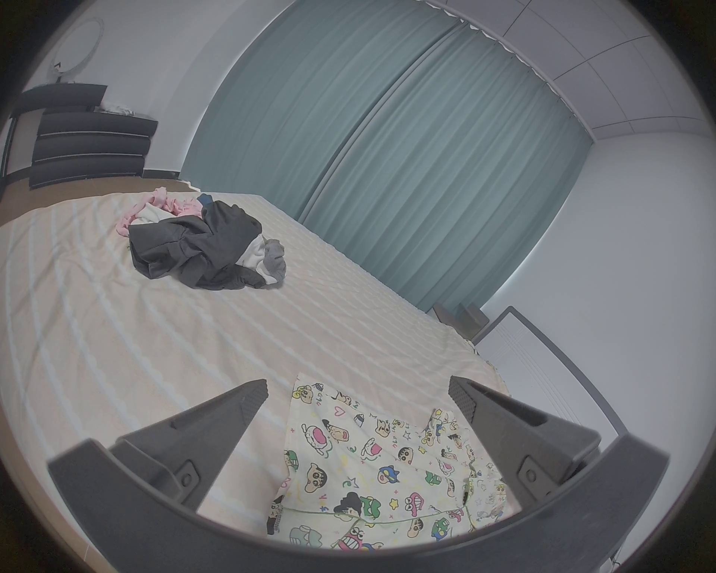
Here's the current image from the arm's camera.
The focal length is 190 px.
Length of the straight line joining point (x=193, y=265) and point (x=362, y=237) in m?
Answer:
Roughly 1.28 metres.
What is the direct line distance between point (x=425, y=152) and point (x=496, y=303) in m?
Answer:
Roughly 1.34 metres.
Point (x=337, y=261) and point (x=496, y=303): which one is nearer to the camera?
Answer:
Point (x=337, y=261).
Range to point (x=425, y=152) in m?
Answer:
Roughly 1.21 metres.
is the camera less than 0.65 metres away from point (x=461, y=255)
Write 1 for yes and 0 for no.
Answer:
0
